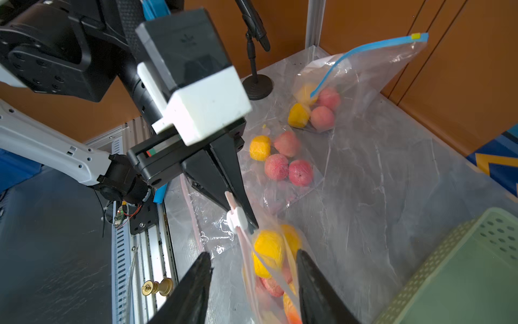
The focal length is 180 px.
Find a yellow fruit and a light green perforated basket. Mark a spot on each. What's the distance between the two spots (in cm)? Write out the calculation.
Yellow fruit: at (259, 144), depth: about 47.5 cm
Light green perforated basket: at (461, 288), depth: about 32.1 cm
Offset in the image plane: about 43.0 cm
Depth offset = 47.5 - 32.1 = 15.4 cm
Distance = sqrt(offset in the image plane^2 + depth offset^2) = sqrt(43.0^2 + 15.4^2) = 45.7 cm
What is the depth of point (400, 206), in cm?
40.2
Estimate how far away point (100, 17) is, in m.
0.137
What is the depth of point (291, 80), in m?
0.657
